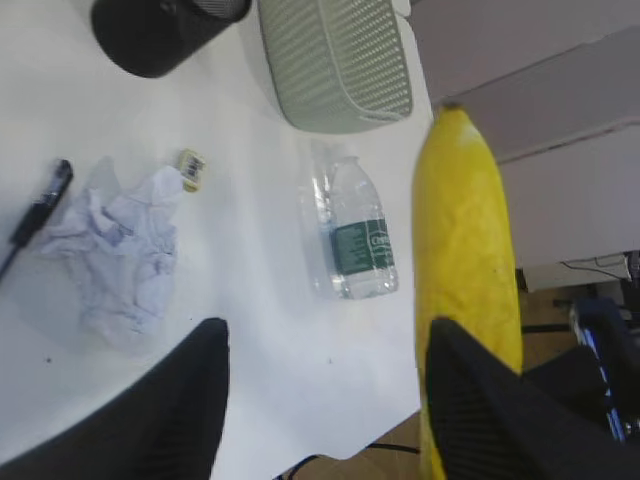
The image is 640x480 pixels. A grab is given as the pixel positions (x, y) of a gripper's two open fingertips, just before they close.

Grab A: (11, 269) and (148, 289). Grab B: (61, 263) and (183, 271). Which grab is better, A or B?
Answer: B

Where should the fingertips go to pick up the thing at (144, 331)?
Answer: [[61, 214], [181, 253]]

